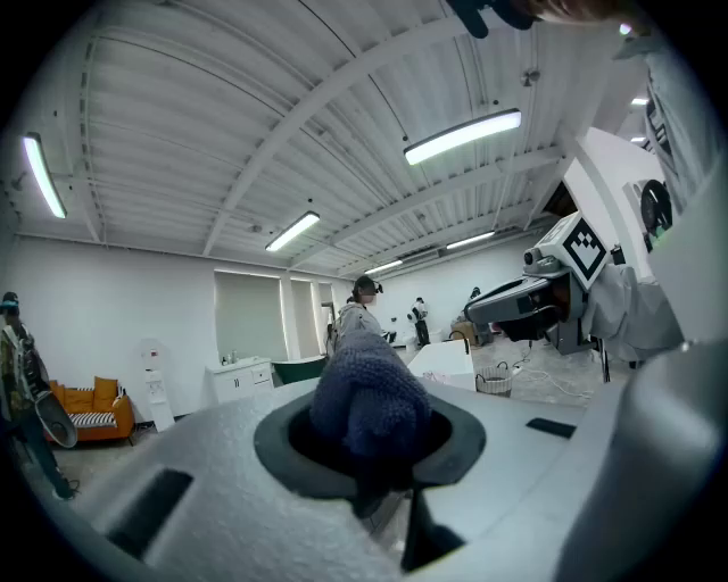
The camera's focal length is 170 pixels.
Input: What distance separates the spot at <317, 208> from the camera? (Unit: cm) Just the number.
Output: 231.6
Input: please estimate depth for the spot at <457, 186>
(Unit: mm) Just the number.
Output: 1983
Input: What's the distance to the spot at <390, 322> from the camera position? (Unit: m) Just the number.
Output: 5.655
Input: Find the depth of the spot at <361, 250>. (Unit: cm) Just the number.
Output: 415.3
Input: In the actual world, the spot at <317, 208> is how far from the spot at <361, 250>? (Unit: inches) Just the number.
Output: 76.8
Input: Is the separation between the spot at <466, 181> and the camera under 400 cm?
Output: Yep
